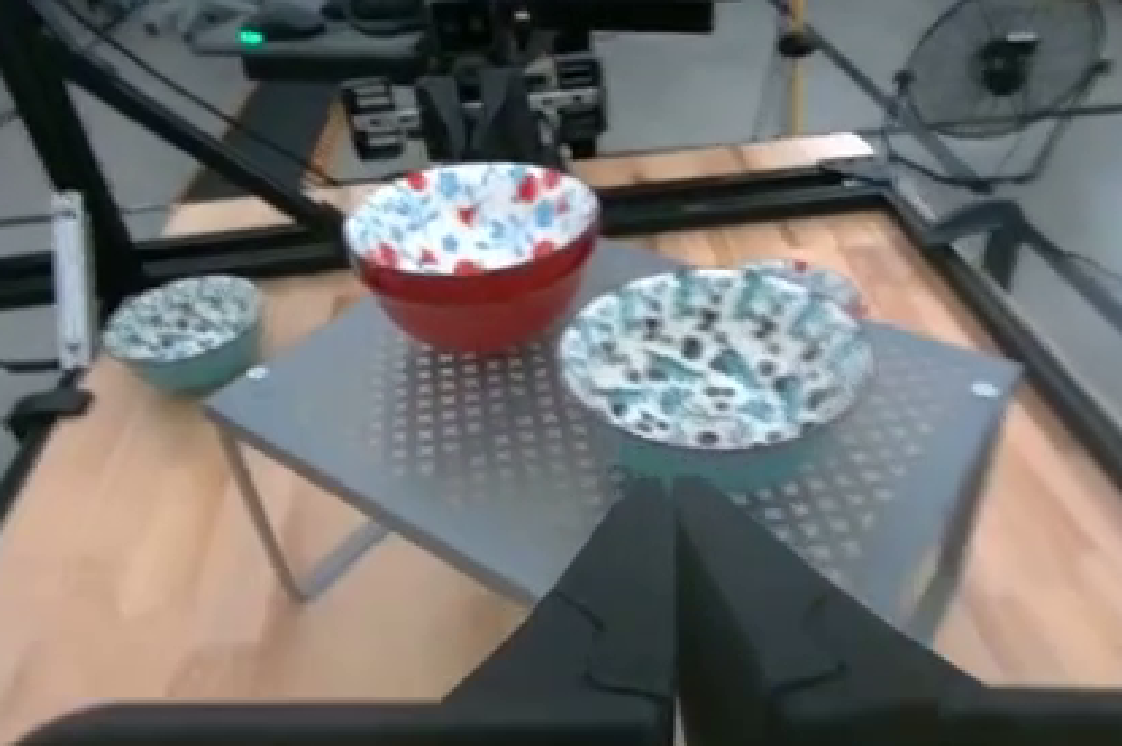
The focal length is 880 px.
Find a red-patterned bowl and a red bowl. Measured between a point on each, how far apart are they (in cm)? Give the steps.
Red-patterned bowl: at (469, 231), depth: about 46.6 cm
Red bowl: at (488, 325), depth: about 39.6 cm
Gap across the image: about 5.7 cm
Depth gap = 46.6 - 39.6 = 7.0 cm
Straight-line distance = sqrt(gap across the image^2 + depth gap^2) = sqrt(5.7^2 + 7.0^2) = 9.0 cm
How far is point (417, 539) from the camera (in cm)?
35.3
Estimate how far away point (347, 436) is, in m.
0.40
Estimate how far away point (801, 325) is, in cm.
36.9
